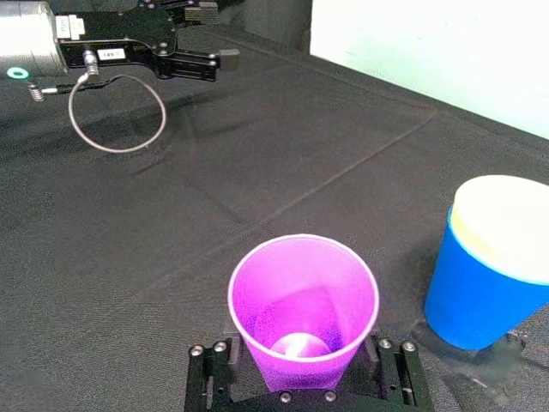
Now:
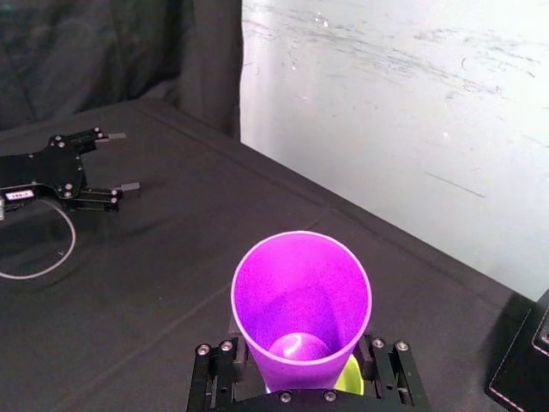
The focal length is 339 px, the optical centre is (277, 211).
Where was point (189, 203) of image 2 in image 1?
[273, 108]
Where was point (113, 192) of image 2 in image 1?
[211, 56]
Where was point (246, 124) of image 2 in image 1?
hidden
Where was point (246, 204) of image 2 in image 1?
[336, 109]
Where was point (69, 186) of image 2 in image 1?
[163, 45]
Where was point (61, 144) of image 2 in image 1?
[151, 6]
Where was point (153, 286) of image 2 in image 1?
[247, 176]
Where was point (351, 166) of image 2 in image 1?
[432, 98]
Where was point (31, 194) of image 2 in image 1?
[122, 55]
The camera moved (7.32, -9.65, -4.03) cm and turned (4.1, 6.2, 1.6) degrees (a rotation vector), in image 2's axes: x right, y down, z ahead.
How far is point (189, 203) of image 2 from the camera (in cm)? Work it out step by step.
In image 1: (273, 108)
Lens distortion: small
With the camera's turn undone = (273, 108) rotated by (-4.1, -6.2, -1.6) degrees = (234, 134)
Parallax in y = 134 − 203 = -69 px
Pixels from centre = 134 − 211 = -77 px
Depth = (focal length × move down − pixels from centre × move ahead) ÷ parallax = (339 × (-9.65) − (-77) × (-4.03)) ÷ (-69) = (-3271.35 − 310.31) ÷ (-69) = -3581.66 ÷ (-69) = 51.9 cm
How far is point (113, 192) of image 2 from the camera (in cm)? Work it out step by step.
In image 1: (211, 56)
Lens distortion: small
With the camera's turn undone = (211, 56) rotated by (-4.1, -6.2, -1.6) degrees = (171, 83)
Parallax in y = 83 − 192 = -109 px
Pixels from centre = 83 − 211 = -128 px
Depth = (focal length × move down − pixels from centre × move ahead) ÷ parallax = (339 × (-9.65) − (-128) × (-4.03)) ÷ (-109) = (-3271.35 − 515.84) ÷ (-109) = -3787.19 ÷ (-109) = 34.7 cm
